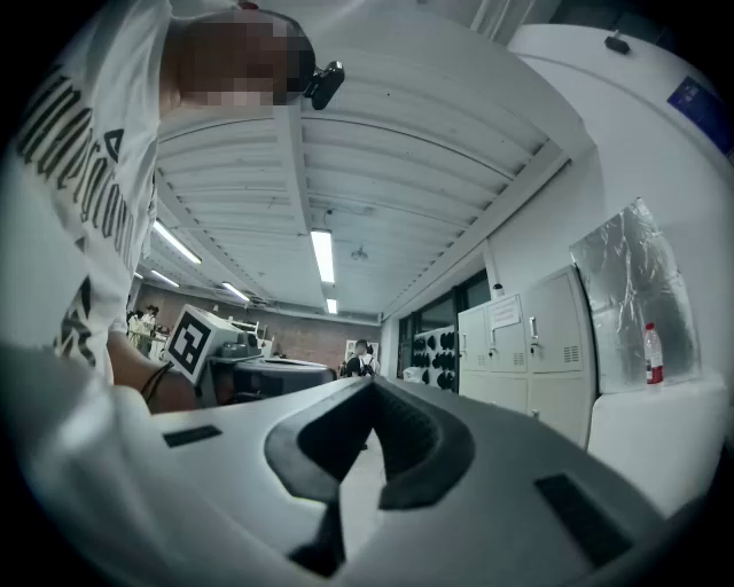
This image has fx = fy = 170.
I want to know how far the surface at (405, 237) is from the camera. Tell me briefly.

Looks like 214 cm.

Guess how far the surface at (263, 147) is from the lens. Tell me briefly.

109 cm.

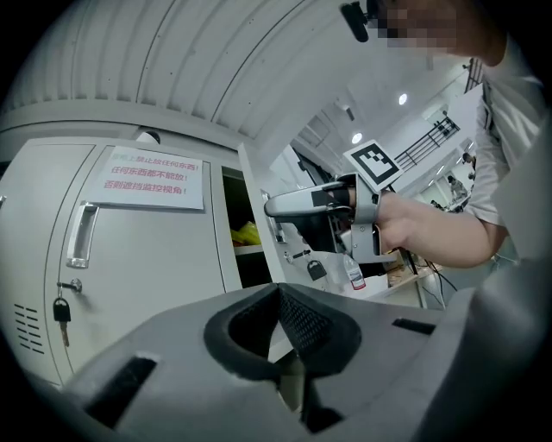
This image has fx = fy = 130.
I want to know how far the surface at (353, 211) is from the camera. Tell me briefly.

Looks like 15 cm.

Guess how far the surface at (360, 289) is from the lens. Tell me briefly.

51 cm.

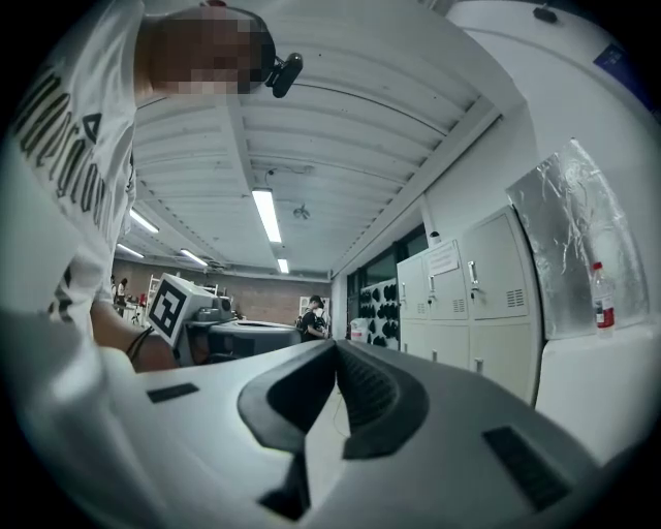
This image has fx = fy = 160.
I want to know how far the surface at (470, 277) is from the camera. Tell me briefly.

Looks like 62 cm.

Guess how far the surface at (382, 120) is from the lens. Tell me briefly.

102 cm.

